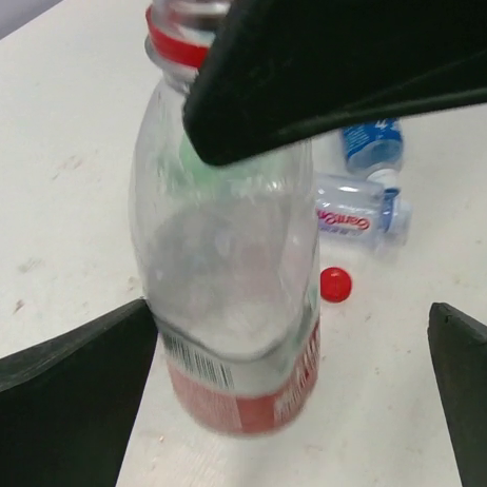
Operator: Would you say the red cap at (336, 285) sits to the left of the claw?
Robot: No
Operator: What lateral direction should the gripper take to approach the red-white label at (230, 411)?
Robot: Left
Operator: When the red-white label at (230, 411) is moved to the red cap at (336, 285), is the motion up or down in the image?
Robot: Up
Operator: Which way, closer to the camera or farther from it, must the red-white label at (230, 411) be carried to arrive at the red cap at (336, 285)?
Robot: Farther
